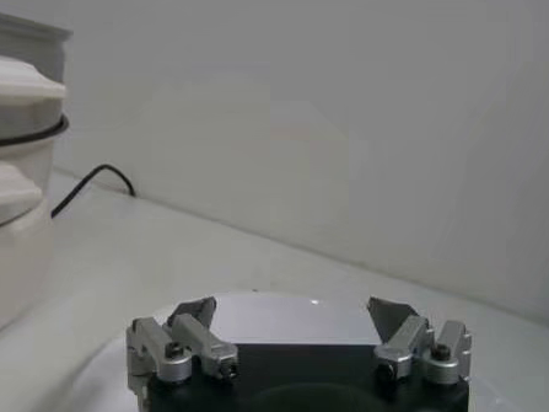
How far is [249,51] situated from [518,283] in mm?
464

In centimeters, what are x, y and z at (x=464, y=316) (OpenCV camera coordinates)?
(23.3, 13.6, 49.4)

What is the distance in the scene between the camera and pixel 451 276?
0.543m

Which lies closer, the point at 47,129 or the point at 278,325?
the point at 47,129

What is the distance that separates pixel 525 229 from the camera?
0.501 m

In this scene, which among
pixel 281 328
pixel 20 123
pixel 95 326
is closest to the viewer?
pixel 20 123

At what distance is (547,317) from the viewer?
1.708ft

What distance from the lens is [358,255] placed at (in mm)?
574

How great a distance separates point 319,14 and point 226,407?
0.491 meters

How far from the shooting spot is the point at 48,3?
2.016ft

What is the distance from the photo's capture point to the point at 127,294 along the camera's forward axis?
1.265 ft

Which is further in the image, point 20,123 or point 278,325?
point 278,325

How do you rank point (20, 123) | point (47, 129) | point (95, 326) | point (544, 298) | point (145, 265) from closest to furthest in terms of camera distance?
point (20, 123) < point (47, 129) < point (95, 326) < point (145, 265) < point (544, 298)

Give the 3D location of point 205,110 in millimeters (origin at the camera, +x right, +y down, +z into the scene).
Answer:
(-98, -136, 582)

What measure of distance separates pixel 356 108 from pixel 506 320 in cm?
33.0

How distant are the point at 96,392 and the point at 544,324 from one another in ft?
1.776

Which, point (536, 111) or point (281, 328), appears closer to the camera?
point (281, 328)

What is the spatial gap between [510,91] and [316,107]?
22.8 cm

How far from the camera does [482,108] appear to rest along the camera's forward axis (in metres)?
0.482

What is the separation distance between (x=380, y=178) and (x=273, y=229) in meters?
0.169

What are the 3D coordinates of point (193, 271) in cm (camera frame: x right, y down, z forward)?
(-9.1, 7.3, 45.7)

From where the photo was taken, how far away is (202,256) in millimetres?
498

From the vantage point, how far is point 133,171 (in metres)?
0.641
